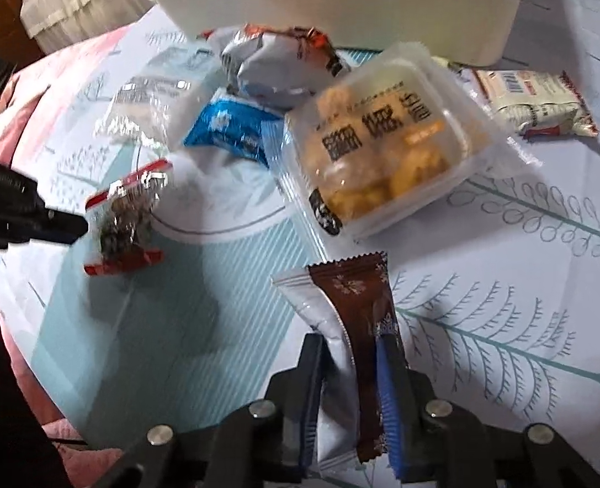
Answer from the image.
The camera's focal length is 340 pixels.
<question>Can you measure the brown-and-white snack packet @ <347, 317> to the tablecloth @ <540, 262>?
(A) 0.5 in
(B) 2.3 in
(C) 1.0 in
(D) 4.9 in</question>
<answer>D</answer>
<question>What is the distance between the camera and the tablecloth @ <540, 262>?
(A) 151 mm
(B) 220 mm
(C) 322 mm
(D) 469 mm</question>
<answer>A</answer>
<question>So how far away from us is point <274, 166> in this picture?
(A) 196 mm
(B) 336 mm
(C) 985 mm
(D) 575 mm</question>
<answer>A</answer>
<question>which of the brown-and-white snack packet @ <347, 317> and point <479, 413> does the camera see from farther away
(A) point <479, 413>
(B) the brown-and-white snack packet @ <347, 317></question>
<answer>A</answer>
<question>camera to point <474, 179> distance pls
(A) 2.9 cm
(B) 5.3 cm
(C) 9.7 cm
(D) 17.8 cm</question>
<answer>D</answer>
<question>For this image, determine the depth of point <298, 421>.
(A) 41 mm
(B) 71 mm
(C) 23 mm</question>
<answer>B</answer>
